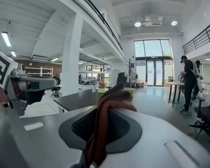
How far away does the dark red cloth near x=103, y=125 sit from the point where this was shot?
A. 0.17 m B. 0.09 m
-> B
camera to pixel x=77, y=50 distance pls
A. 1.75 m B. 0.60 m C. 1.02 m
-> C
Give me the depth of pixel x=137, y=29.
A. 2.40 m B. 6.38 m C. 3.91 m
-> C
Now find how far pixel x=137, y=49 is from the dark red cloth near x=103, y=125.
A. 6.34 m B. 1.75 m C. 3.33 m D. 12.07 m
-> A
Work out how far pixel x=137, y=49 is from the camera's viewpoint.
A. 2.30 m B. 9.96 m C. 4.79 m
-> C
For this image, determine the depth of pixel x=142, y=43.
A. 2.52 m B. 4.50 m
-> B
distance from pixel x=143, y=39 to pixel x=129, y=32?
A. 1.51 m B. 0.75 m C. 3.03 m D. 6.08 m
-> A
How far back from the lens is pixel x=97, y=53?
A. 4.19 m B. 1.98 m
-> A
